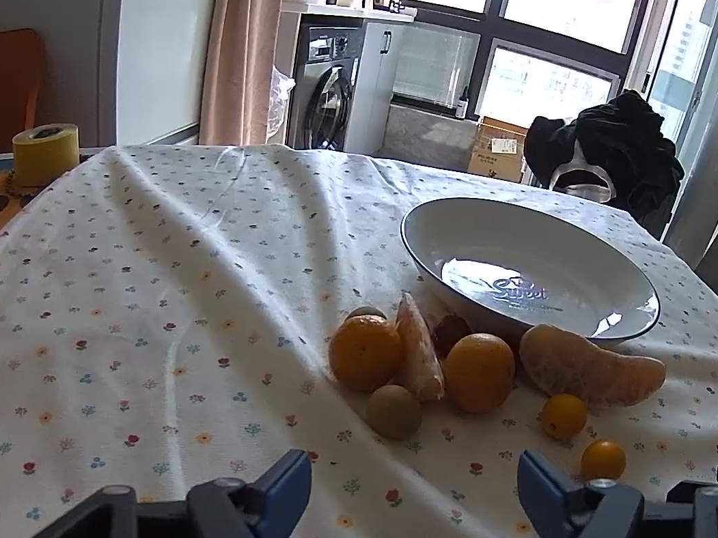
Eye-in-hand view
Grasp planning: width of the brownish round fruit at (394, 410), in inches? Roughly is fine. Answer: 1 in
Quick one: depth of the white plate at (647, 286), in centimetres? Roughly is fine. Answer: 38 cm
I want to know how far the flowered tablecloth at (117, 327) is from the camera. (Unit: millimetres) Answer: 263 mm
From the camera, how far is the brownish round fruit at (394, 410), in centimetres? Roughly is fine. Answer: 24 cm
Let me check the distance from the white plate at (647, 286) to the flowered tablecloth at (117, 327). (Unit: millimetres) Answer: 380 mm
